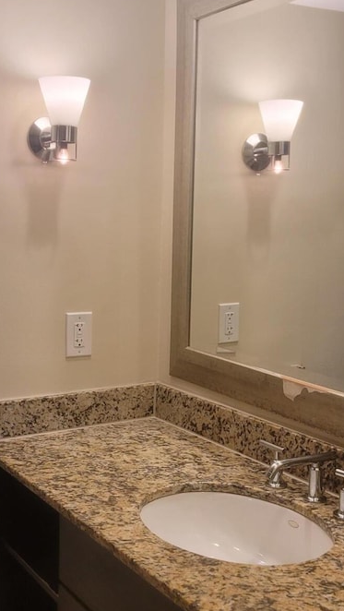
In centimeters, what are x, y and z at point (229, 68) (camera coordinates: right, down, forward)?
(15, -61, 199)

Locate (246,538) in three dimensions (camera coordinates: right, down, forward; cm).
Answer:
(16, 51, 166)

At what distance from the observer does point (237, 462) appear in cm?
186

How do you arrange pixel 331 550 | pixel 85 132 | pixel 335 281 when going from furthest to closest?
1. pixel 85 132
2. pixel 335 281
3. pixel 331 550

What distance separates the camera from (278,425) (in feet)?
6.01

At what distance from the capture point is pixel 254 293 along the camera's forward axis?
6.45 ft

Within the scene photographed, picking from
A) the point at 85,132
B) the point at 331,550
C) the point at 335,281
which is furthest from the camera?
the point at 85,132

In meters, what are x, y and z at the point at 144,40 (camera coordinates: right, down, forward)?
(-0.08, -0.74, 2.12)

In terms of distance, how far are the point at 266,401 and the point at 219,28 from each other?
97cm

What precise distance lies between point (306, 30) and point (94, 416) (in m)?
1.14

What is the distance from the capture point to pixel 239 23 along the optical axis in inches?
76.2

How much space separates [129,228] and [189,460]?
688 mm

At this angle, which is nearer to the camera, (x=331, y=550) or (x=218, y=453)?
(x=331, y=550)

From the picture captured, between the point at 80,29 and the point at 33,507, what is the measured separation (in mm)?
1238

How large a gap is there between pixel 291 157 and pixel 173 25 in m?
0.58

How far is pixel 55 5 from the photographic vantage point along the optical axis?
1963mm

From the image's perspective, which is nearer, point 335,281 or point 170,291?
point 335,281

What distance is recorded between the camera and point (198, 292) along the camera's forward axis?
212 centimetres

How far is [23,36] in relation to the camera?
193cm

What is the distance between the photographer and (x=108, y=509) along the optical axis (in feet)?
4.98

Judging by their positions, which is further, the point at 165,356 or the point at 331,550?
the point at 165,356

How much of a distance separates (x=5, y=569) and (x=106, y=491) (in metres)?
0.57

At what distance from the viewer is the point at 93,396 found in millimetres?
2132
